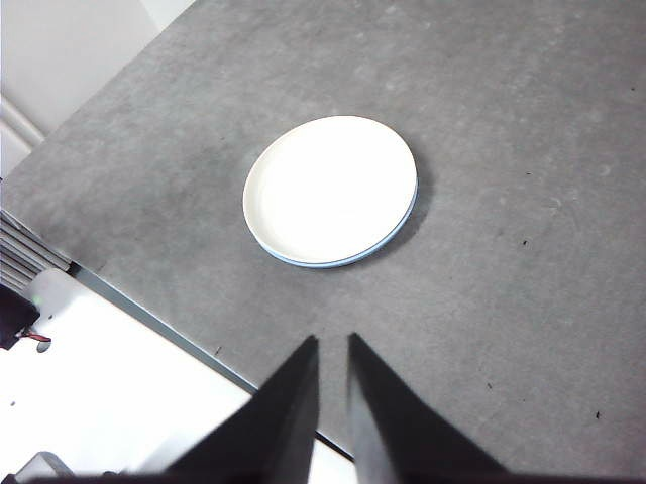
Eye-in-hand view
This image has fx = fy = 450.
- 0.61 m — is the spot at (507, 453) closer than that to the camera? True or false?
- true
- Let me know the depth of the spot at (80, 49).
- 1.34 m
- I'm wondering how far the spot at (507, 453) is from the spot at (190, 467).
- 0.36 m
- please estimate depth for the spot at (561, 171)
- 0.48 m
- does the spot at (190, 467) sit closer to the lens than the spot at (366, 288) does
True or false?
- true
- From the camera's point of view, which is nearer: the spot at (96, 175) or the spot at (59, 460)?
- the spot at (59, 460)
